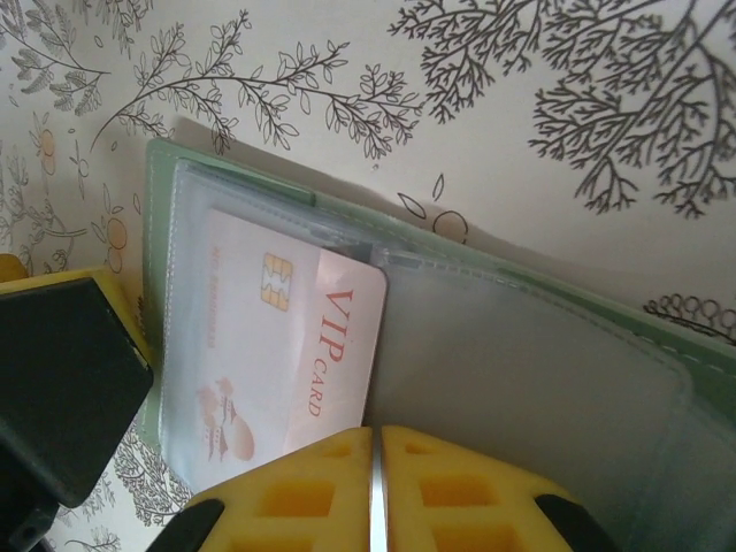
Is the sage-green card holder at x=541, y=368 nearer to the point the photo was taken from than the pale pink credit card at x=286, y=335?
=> Yes.
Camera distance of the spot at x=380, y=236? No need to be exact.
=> 0.09 m.
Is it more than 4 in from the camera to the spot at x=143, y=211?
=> Yes.
